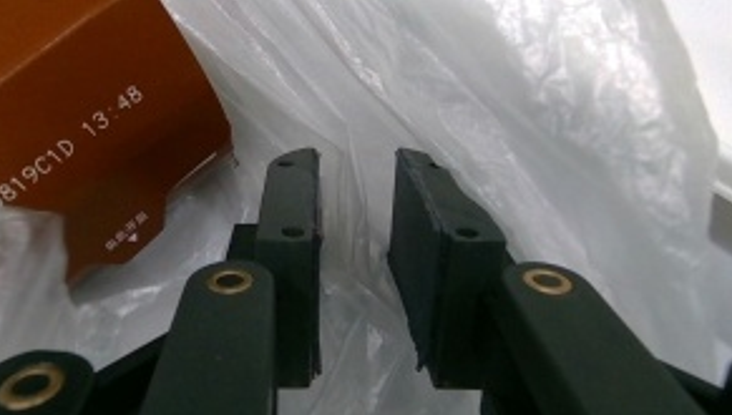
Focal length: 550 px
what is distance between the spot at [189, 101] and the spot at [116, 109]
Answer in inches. 0.7
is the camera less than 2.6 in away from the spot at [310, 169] no
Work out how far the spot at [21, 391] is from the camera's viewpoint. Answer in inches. 2.2
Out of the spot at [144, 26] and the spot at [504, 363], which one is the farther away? spot at [144, 26]
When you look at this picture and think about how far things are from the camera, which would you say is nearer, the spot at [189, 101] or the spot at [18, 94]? spot at [18, 94]
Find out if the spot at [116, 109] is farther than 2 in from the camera yes
